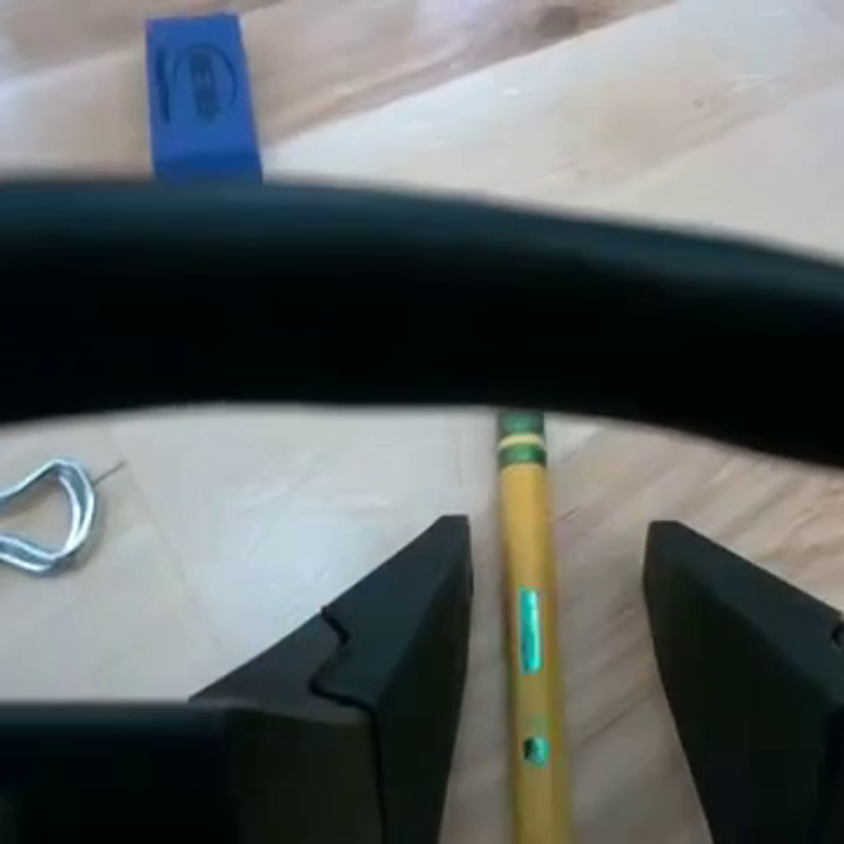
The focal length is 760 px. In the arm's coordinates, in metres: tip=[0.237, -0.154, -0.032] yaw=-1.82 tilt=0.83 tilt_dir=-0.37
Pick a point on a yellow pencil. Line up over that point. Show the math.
Yellow pencil: pixel (531, 655)
Going straight down, the gripper lands at: (563, 562)
Error right in the picture ≈ -0.006 m
Error up in the picture ≈ -0.014 m
Picture right, in the arm's axes = (cos(yaw), sin(yaw)) = (cos(-1.82), sin(-1.82)) = (-0.247, -0.969)
Picture up, in the arm's axes = (-sin(yaw), cos(yaw)) = (0.969, -0.247)
Move = error right * picture right + error up * picture up = -0.006 * (-0.247, -0.969) + (-0.014) * (0.969, -0.247) = (-0.012, 0.009) m
Target = tip + move = (0.237, -0.154) + (-0.012, 0.009) = (0.225, -0.145) m
Distance to move = sqrt((-0.012)^2 + 0.009^2) = 0.015 m
Already lined up (within 0.02 m)? 0.015 < 0.02, so yes
